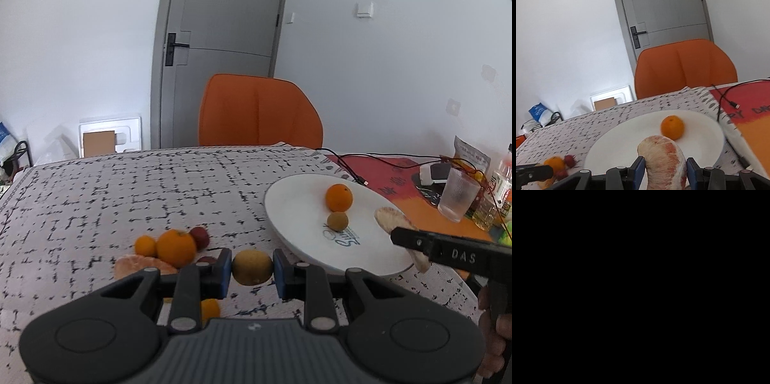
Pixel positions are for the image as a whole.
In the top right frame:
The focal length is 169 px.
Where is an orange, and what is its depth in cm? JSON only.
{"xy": [672, 127], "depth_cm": 27.2}
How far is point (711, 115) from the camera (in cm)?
34.0
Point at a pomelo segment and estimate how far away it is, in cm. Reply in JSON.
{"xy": [665, 172], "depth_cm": 11.8}
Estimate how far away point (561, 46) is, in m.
1.46
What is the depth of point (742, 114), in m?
0.34
